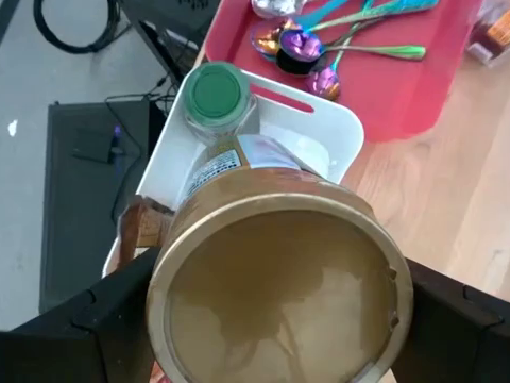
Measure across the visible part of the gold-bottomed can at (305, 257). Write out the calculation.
Real size ≈ 5.2 cm
Edges: (157, 257), (403, 257)
Size in the image = 403 - 157 = 246 px
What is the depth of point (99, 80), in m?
1.241
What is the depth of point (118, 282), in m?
0.078
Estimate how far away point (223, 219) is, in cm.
7.0
